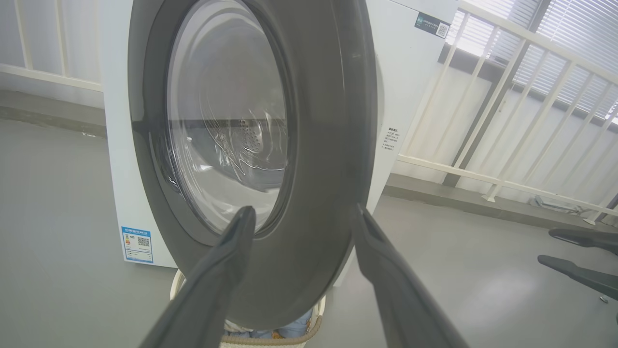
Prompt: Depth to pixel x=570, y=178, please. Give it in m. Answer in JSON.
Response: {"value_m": 1.753}

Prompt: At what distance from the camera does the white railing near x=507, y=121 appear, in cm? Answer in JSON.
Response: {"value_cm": 151.9}

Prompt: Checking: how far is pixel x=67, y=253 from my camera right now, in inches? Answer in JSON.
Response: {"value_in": 23.6}

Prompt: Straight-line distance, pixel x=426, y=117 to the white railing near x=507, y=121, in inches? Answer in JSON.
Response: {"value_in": 22.5}

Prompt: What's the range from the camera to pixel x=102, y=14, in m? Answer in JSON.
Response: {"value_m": 0.364}

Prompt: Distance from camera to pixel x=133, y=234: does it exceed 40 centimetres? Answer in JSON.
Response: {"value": true}

